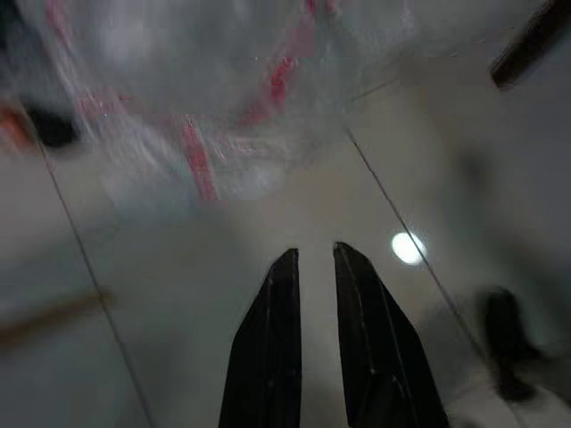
greater camera distance (the surface at [273, 292], the surface at [17, 111]): the surface at [17, 111]
the surface at [435, 129] observed depth: 0.759 m
camera-to-surface at [79, 270] distance: 0.705 m
camera-to-surface at [417, 282] distance: 0.671 m
the surface at [78, 249] z-depth: 0.712 m
the surface at [446, 324] depth from viewpoint: 0.662 m
real distance the surface at [78, 249] to the surface at [273, 292]: 0.752 m
